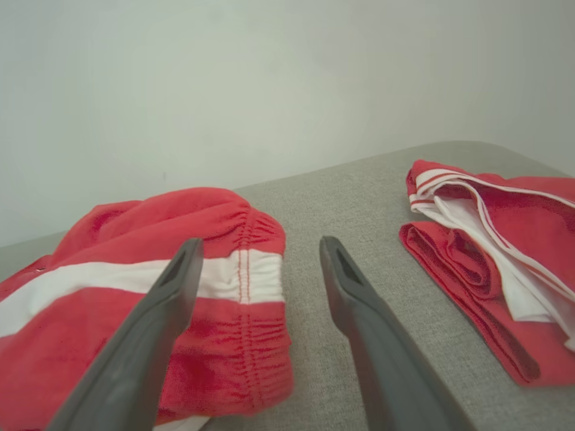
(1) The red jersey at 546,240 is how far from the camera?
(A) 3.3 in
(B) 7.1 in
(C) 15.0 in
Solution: (B) 7.1 in
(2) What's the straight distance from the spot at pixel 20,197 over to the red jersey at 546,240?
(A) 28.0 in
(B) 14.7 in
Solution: (A) 28.0 in
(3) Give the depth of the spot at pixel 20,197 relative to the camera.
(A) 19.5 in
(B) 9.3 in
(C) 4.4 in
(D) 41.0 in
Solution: (A) 19.5 in
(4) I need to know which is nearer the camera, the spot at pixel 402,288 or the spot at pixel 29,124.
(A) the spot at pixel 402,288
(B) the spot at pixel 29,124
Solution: (A) the spot at pixel 402,288
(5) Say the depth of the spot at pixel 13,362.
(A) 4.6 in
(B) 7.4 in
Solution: (A) 4.6 in
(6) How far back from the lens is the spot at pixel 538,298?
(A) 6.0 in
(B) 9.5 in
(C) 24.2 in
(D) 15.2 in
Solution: (A) 6.0 in
